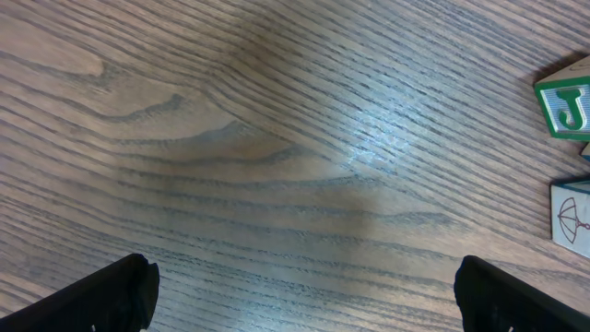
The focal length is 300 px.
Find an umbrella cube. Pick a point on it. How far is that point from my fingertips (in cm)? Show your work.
Where the fingertips would meet: at (293, 272), depth ≈ 9.5 cm
Umbrella cube: at (571, 214), depth ≈ 13.9 cm
Forward = object depth - fingertip depth = 13.9 - 9.5 = 4.4 cm
Right of the fingertips ≈ 13.0 cm
Down from the fingertips ≈ -1.1 cm
Total distance = √(forward² + right² + down²) = √(4.4² + 13.0² + (-1.1)²) = 13.8 cm
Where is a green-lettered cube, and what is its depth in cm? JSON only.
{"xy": [563, 104], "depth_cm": 12.9}
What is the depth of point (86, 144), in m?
0.15
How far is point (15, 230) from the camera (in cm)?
15.5
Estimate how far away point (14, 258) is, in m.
0.16
